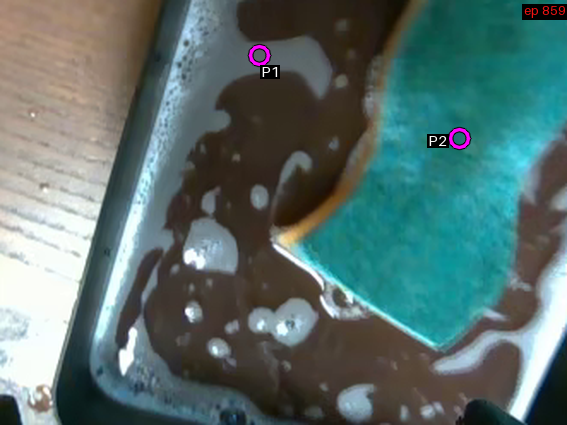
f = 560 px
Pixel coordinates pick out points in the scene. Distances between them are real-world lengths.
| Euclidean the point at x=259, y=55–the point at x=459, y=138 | 7.1 cm |
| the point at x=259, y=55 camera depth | 19.0 cm |
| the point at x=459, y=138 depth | 18.3 cm |
